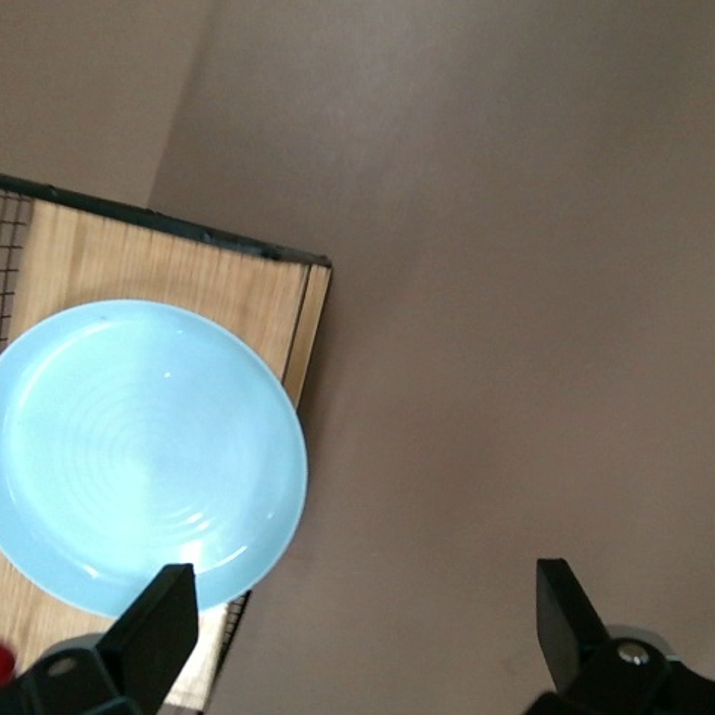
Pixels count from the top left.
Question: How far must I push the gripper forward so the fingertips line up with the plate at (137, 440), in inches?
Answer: 6.0

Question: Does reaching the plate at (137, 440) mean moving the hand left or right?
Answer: left

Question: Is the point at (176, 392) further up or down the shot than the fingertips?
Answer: up

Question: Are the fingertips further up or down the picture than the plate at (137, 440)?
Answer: down

